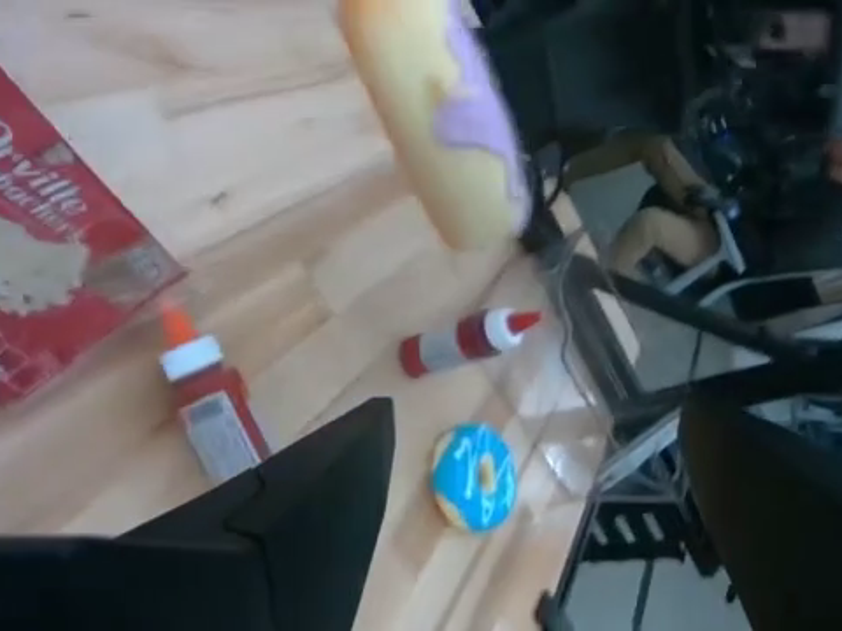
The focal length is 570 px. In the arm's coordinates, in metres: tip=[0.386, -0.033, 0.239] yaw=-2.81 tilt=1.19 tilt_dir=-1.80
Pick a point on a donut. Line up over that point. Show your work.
Donut: at (437, 107)
Where the gripper would land: (47, 556)
Gap right in the picture ≈ -0.028 m (as if seen from straight overhead; perspective puts the point's pixel right of the landing spot)
Gap up in the picture ≈ 0.068 m
Picture right, in the arm's axes = (cos(yaw), sin(yaw)) = (cos(-2.81), sin(-2.81)) = (-0.946, -0.326)
Picture up, in the arm's axes = (-sin(yaw), cos(yaw)) = (0.326, -0.946)
Move = gap right × picture right + gap up × picture up = -0.028 × (-0.946, -0.326) + 0.068 × (0.326, -0.946) = (0.049, -0.055) m
Goal = tip + move = (0.386, -0.033) + (0.049, -0.055) = (0.435, -0.088) m
Length of the move = √(0.049² + (-0.055)²) = 0.074 m
Lined up already (within 0.02 m)? 0.074 ≥ 0.02, so no
